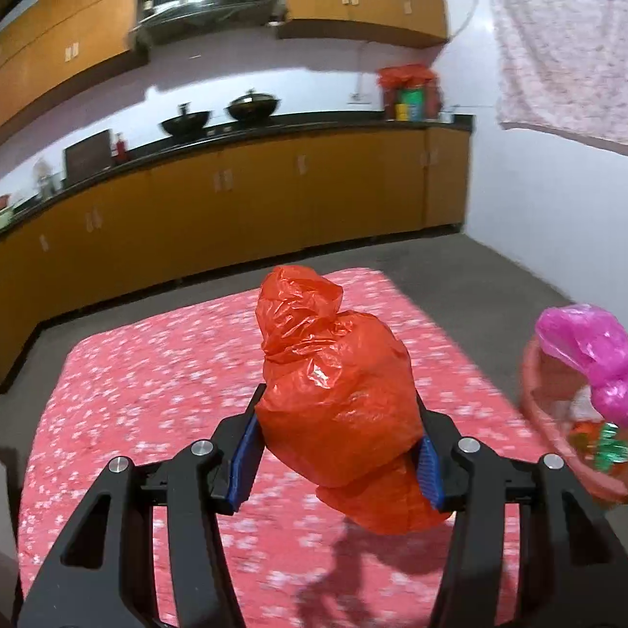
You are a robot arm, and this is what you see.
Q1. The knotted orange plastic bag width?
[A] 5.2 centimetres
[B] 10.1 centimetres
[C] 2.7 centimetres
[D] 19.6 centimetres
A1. [A]

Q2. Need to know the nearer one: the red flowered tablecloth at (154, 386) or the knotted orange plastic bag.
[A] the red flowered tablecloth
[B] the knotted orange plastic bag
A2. [B]

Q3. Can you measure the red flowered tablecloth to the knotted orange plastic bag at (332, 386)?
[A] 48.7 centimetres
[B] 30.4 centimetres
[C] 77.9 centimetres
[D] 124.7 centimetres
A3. [B]

